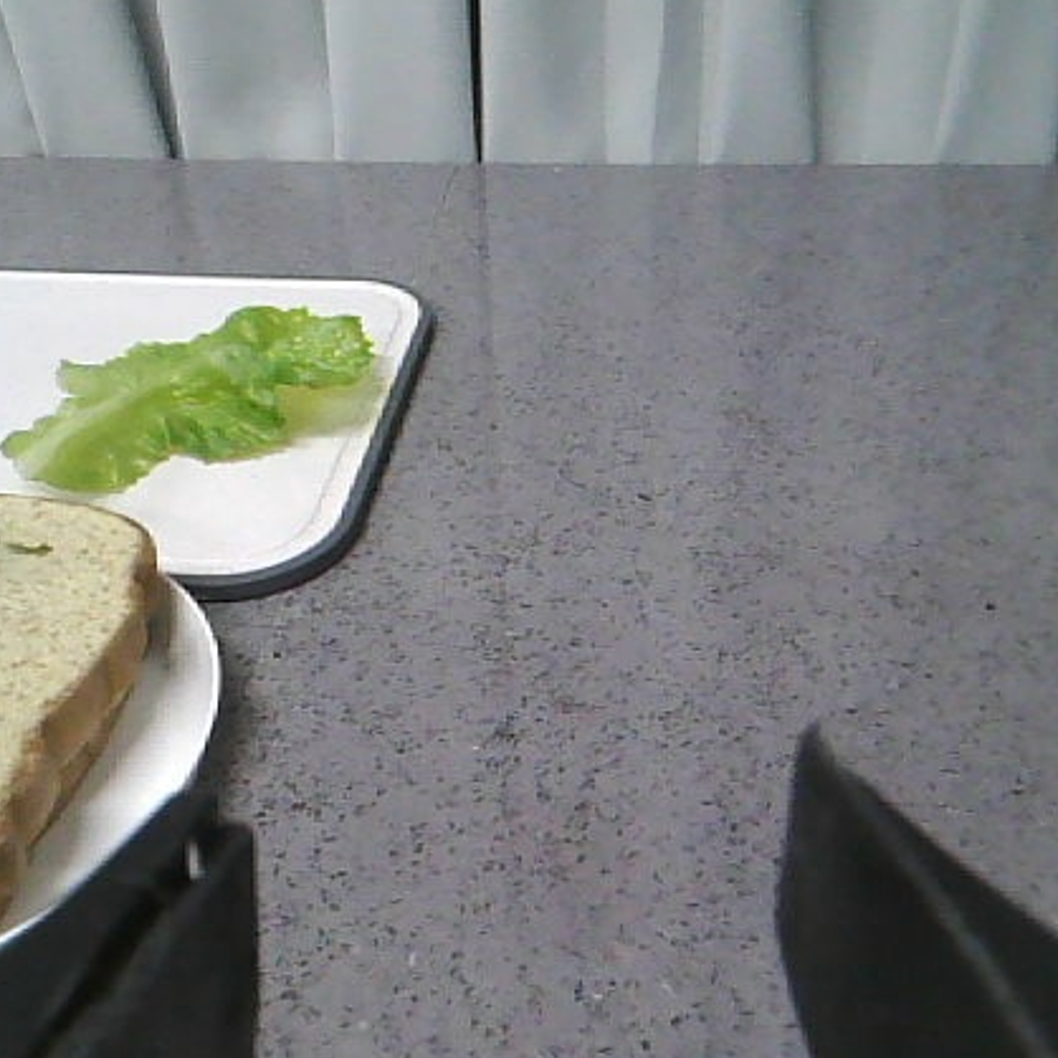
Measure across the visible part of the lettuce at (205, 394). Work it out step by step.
Real size ≈ 15.0 cm
Opposite edges: (7, 454), (371, 346)
Size in pixels = √((371 − 7)² + (454 − 346)²) = 380 px
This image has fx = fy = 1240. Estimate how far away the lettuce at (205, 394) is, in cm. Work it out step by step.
Depth = focal length × real size ÷ size in pixels = 1240 × 15.0 ÷ 380 = 48.9 cm
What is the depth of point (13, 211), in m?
0.738
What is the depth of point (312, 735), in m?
0.377
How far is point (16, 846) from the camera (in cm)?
31.1
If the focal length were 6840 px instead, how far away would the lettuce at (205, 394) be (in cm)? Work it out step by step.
Depth = focal length × real size ÷ size in pixels = 6840 × 15.0 ÷ 380 = 270.0 cm
